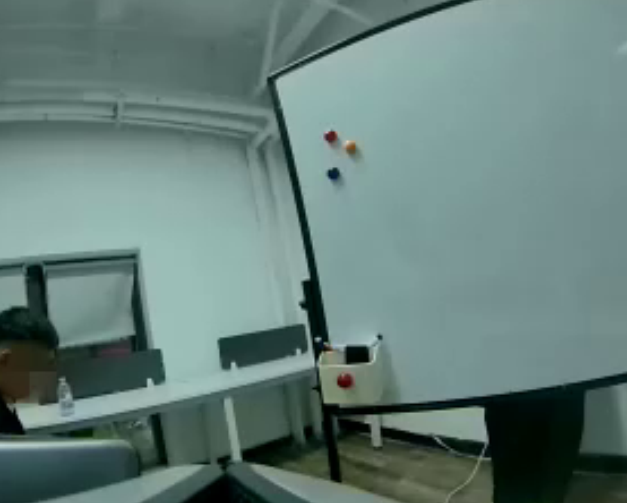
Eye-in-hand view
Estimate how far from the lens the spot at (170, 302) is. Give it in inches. about 92.7 inches
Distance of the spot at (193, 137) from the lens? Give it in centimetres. about 277.6 centimetres
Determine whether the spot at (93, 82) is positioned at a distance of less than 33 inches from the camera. nope
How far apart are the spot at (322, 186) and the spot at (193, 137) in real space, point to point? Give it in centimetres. about 234.9 centimetres
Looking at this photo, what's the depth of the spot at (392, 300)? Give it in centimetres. about 74.9 centimetres
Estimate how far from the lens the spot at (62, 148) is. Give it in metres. about 2.068 metres
